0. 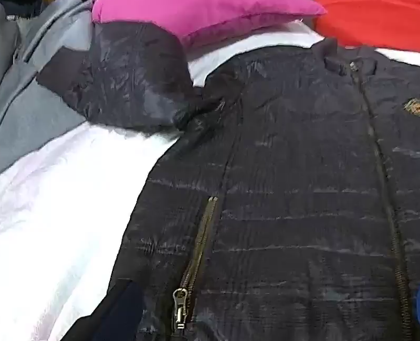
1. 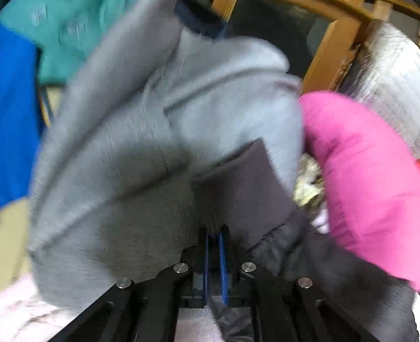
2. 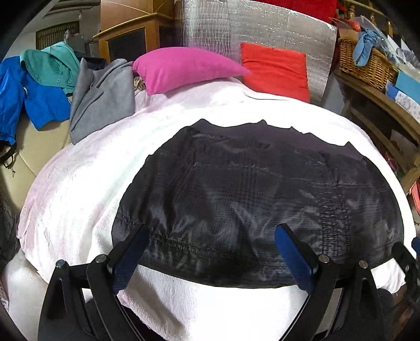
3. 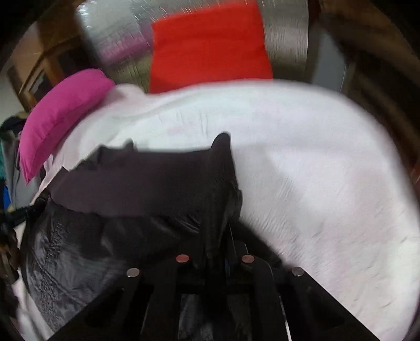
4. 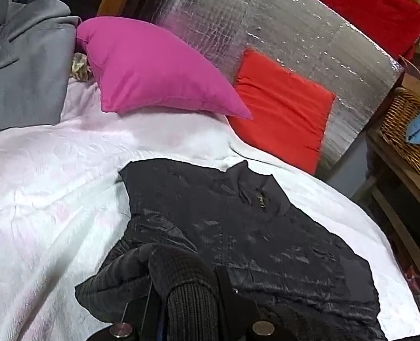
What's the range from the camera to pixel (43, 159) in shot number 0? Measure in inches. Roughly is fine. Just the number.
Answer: 16
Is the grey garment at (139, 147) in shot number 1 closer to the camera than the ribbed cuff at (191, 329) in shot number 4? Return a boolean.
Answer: false
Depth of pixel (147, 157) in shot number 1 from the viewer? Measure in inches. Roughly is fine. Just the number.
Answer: 5
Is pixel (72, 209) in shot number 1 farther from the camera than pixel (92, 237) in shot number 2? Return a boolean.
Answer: false
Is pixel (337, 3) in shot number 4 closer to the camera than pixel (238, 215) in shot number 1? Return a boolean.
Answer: false
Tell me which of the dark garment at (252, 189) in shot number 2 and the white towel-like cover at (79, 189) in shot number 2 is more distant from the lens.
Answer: white towel-like cover
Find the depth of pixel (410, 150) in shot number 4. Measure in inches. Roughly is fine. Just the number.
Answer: 32
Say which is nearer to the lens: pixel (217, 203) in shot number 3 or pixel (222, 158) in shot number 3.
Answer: pixel (217, 203) in shot number 3
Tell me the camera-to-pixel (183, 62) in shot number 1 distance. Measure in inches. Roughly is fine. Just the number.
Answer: 6
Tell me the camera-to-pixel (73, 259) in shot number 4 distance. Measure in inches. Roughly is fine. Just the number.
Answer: 12
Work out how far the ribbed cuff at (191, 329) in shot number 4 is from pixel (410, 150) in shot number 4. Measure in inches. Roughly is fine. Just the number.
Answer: 41
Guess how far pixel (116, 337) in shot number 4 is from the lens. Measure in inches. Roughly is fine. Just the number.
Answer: 3
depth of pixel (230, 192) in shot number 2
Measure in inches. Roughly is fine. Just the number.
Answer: 7
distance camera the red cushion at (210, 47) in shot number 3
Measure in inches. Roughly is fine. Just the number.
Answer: 14
